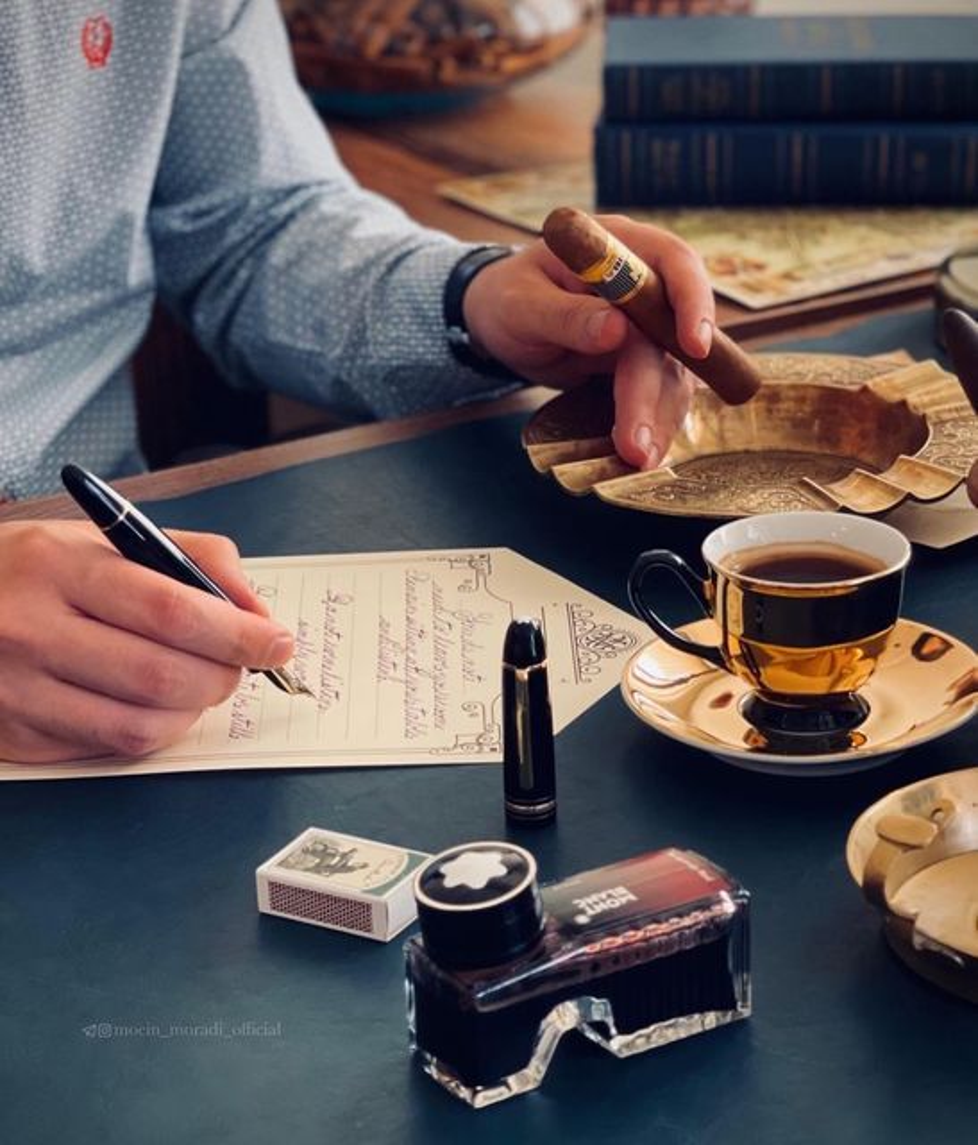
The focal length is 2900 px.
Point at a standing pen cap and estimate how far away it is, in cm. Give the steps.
Pixel: (528, 725)
Edge pixels: (522, 618), (531, 822)
Size in the image = √((531 - 522)² + (822 - 618)²) = 204 px
Real size ≈ 6.4 cm
Distance = focal length · real size / size in the image = 2900 · 6.4 / 204 = 91.0 cm
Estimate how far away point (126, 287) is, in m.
1.459
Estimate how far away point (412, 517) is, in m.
1.162
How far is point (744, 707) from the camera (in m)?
0.956
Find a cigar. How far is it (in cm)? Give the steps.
Pixel: (644, 299)
Edge pixels: (548, 215), (751, 396)
Size in the image = √((751 - 548)² + (396 - 215)²) = 272 px
Real size ≈ 10.7 cm
Distance = focal length · real size / size in the image = 2900 · 10.7 / 272 = 114.1 cm
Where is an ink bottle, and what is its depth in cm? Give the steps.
Pixel: (567, 961)
Edge pixels: (410, 990), (746, 929)
Size in the image = √((746 - 410)² + (990 - 929)²) = 341 px
Real size ≈ 9.5 cm
Distance = focal length · real size / size in the image = 2900 · 9.5 / 341 = 80.8 cm
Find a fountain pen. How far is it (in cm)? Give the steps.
Pixel: (151, 548)
Edge pixels: (65, 466), (311, 695)
Size in the image = √((311 - 65)² + (695 - 466)²) = 336 px
Real size ≈ 11.4 cm
Distance = focal length · real size / size in the image = 2900 · 11.4 / 336 = 98.4 cm
